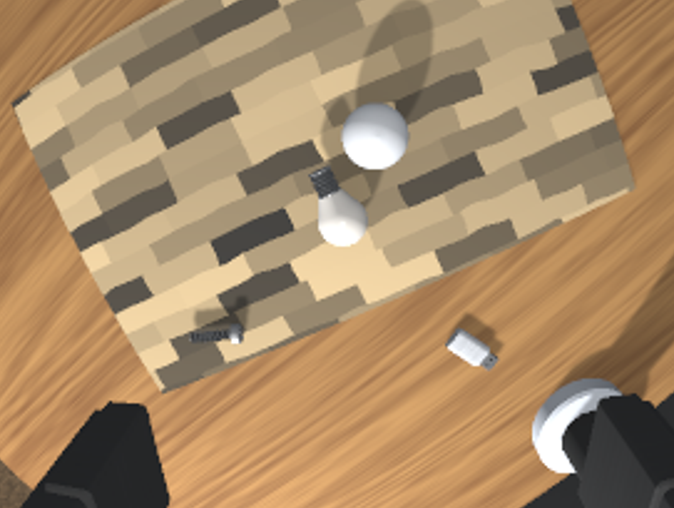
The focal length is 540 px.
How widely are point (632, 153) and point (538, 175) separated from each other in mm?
81

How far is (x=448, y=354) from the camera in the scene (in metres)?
0.404

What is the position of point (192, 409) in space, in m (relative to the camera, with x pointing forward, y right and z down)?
(0.421, -0.120, 0.128)

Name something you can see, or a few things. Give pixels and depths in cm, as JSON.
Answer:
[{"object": "bolt", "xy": [225, 334], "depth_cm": 38.9}, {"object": "plug", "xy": [471, 349], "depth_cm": 39.2}, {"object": "ball", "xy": [374, 135], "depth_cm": 31.5}, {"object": "bulb", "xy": [337, 210], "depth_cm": 34.2}]

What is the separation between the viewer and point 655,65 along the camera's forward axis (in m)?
0.337

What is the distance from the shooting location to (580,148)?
0.356 m

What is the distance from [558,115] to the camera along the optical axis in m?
0.350

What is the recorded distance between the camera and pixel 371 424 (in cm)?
42.2

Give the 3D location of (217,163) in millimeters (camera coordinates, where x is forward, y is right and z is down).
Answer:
(364, -83, -62)

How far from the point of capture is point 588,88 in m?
0.344

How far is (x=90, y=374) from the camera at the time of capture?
41.4cm

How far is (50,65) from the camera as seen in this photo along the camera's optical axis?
0.345 metres
